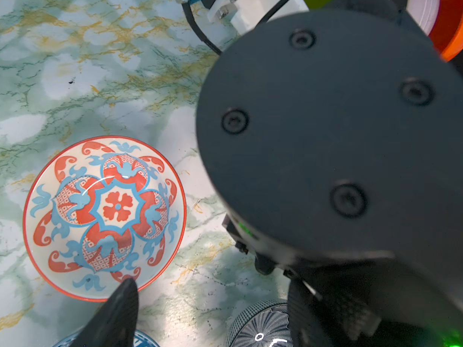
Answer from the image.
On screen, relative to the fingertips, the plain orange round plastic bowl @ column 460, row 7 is higher.
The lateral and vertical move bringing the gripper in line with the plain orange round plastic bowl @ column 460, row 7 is 9.5 in to the right and 3.7 in up.
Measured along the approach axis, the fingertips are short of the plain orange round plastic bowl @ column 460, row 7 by 8.2 in.
